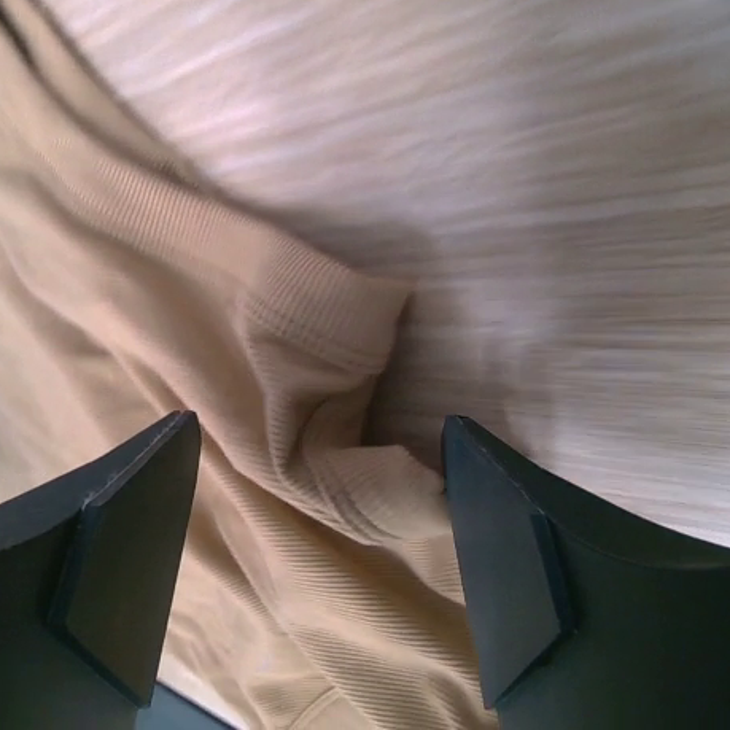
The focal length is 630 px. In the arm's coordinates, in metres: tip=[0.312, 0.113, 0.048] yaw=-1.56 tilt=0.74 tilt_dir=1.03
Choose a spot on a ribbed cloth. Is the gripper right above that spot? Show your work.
Ribbed cloth: at (62, 296)
Going straight down, the gripper lands at: (366, 385)
Gap right in the picture ≈ -0.126 m
Gap up in the picture ≈ -0.007 m, after correcting for the viewing angle (in raw pixels, the point is above the landing spot)
Picture right, in the arm's axes = (cos(yaw), sin(yaw)) = (cos(-1.56), sin(-1.56)) = (0.011, -1.000)
Picture up, in the arm's axes = (-sin(yaw), cos(yaw)) = (1.000, 0.011)
Move = gap right · picture right + gap up · picture up = -0.126 · (0.011, -1.000) + (-0.007) · (1.000, 0.011) = (-0.008, 0.126) m
Target = tip + move = (0.312, 0.113) + (-0.008, 0.126) = (0.304, 0.239) m
Distance to move = √((-0.008)² + 0.126²) = 0.126 m
Lined up (within 0.02 m)? 0.126 ≥ 0.02, so no
